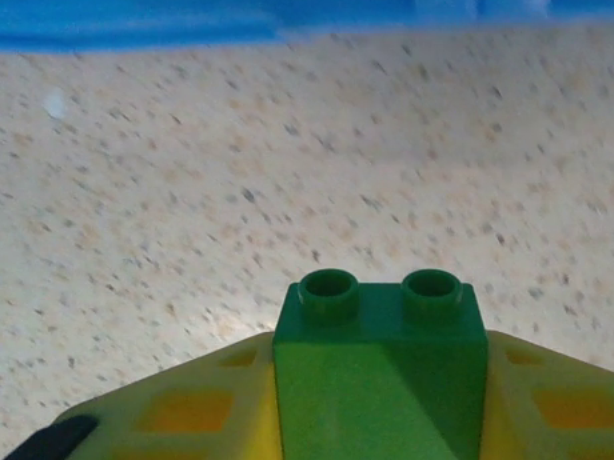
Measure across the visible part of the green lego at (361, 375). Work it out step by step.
True size ≈ 3.0 cm
Endpoints: (276, 375), (485, 375)
Apparent size = 485 − 276 = 209 px
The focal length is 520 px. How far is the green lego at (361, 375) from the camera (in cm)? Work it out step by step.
Distance = focal length × true size ÷ apparent size = 520 × 3.0 ÷ 209 = 7.5 cm
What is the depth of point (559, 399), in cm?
7.0
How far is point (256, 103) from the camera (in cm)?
16.5
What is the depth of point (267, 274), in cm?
17.5
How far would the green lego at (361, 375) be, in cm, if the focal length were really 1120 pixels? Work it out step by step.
Distance = focal length × true size ÷ apparent size = 1120 × 3.0 ÷ 209 = 16.1 cm
